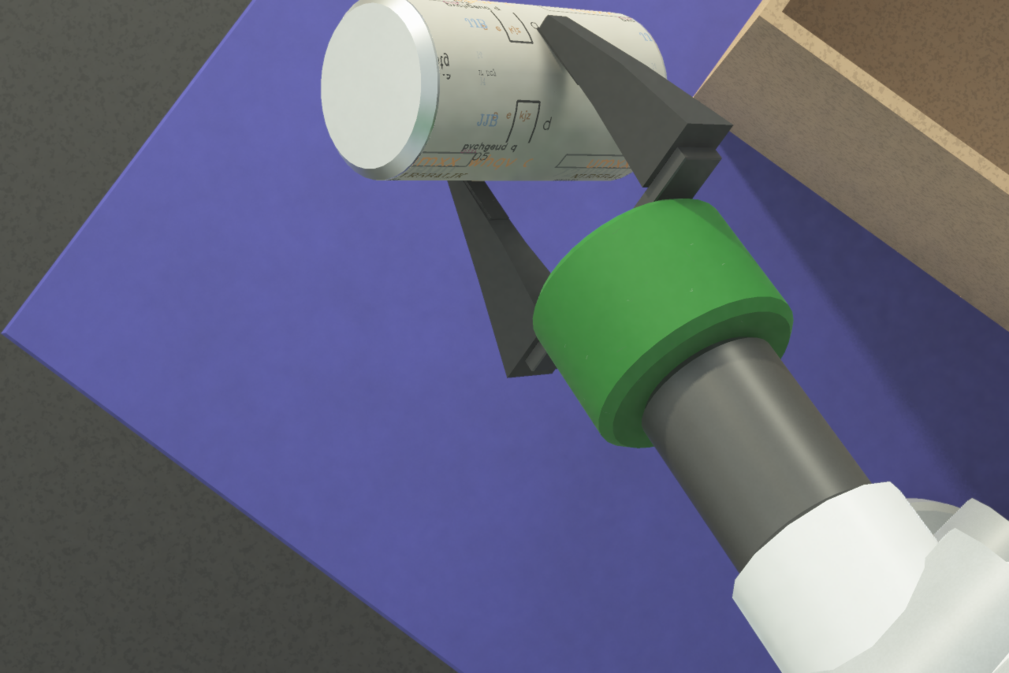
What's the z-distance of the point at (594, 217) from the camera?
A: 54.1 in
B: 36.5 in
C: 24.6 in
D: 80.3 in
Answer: B
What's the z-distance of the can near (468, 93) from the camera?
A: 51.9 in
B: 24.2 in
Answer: B
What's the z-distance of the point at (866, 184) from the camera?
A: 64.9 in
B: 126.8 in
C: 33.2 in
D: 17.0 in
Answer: C
